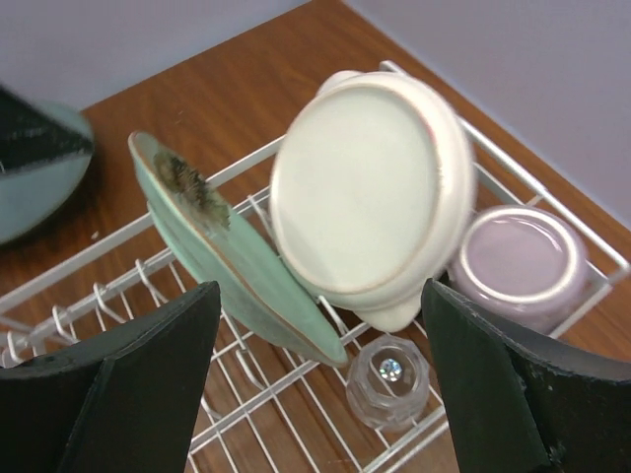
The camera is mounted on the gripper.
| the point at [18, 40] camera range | 49.1cm |
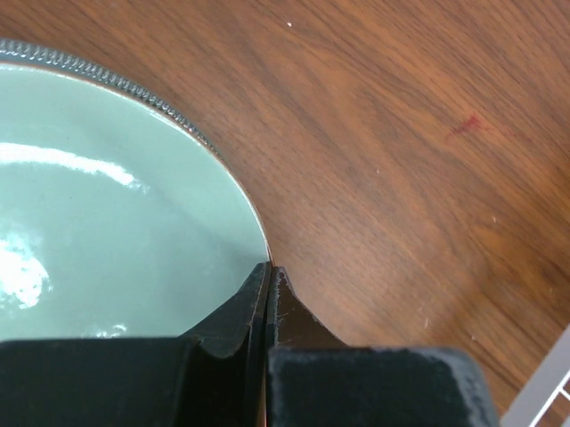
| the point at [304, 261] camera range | 20.1cm |
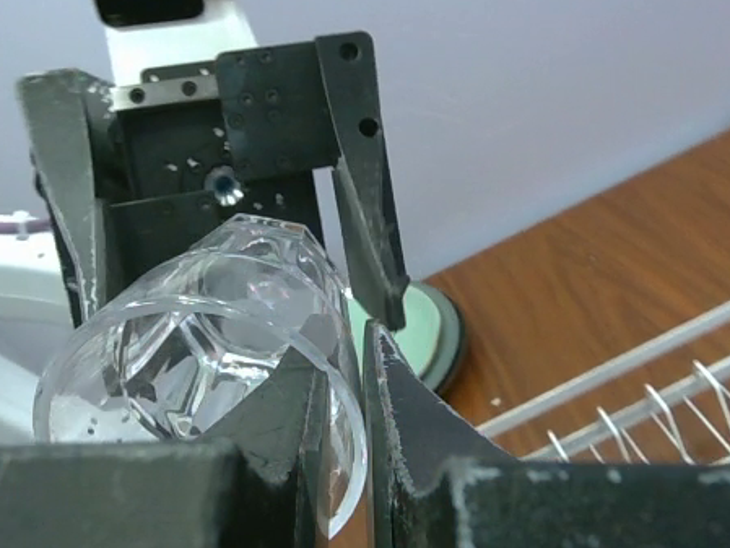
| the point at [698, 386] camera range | 50.0cm |
